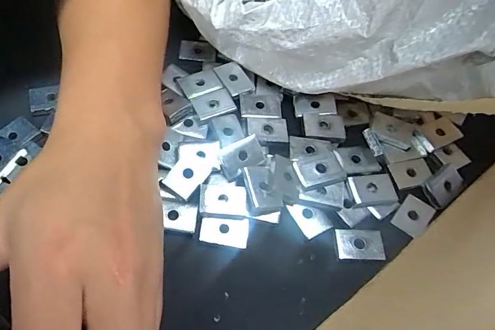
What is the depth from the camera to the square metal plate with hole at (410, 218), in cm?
23.0
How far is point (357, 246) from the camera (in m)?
0.219
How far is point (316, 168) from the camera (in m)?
0.229
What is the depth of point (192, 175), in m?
0.224
